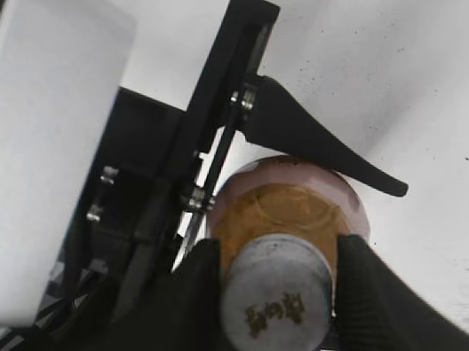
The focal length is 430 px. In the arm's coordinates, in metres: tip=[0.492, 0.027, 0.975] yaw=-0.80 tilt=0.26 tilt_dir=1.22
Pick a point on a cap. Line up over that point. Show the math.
Cap: at (277, 309)
Spot straight below the gripper: (279, 269)
Gap right in the picture ≈ 0.001 m
Gap up in the picture ≈ -0.004 m
Picture right, in the arm's axes = (cos(yaw), sin(yaw)) = (cos(-0.80), sin(-0.80)) = (0.697, -0.717)
Picture up, in the arm's axes = (-sin(yaw), cos(yaw)) = (0.717, 0.697)
Move = gap right · picture right + gap up · picture up = 0.001 · (0.697, -0.717) + (-0.004) · (0.717, 0.697) = (-0.002, -0.004) m
Target = tip + move = (0.492, 0.027) + (-0.002, -0.004) = (0.490, 0.023) m
Distance to move = √((-0.002)² + (-0.004)²) = 0.004 m
Lined up before the move (within 0.02 m)? 0.004 < 0.02, so yes
